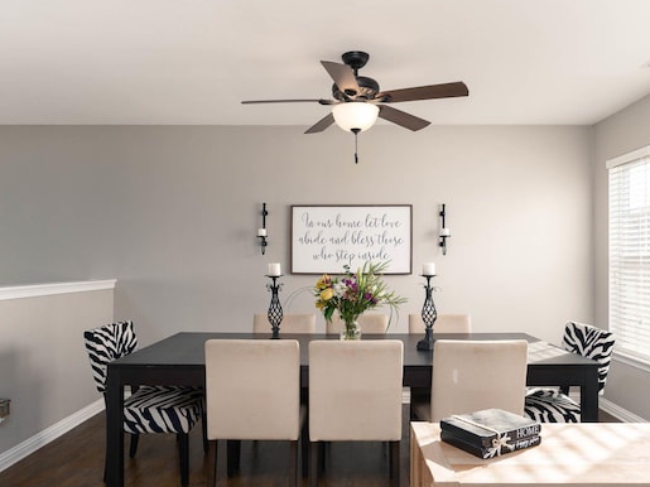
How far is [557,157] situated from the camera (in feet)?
15.2

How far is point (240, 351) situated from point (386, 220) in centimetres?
250

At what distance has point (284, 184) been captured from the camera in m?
4.77

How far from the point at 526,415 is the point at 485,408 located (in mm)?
399

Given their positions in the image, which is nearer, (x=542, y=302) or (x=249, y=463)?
(x=249, y=463)

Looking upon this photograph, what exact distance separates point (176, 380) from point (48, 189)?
307 centimetres

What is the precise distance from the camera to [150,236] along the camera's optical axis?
15.9 ft

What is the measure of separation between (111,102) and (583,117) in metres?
3.84

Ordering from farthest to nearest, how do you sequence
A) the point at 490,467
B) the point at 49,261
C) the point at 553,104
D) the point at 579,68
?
the point at 49,261 → the point at 553,104 → the point at 579,68 → the point at 490,467

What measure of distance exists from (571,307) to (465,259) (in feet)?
3.41

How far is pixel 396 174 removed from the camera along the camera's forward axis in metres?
4.70

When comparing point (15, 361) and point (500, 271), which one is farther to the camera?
point (500, 271)

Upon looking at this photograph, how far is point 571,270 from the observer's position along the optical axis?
4.58 meters

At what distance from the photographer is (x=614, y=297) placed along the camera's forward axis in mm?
4265

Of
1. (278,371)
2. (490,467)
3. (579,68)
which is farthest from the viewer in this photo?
(579,68)

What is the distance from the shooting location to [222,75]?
11.5 feet

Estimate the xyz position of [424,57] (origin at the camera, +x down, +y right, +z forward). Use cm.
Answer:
(-110, 59, 311)

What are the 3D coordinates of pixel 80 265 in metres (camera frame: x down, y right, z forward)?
(0.20, -2.20, 4.86)

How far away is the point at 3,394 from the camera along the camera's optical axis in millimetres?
3329

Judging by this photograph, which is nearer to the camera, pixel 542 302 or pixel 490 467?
pixel 490 467

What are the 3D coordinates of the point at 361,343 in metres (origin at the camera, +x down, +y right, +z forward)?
(0.47, 0.17, 2.44)

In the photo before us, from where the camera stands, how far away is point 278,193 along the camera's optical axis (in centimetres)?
477

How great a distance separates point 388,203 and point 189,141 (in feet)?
6.14
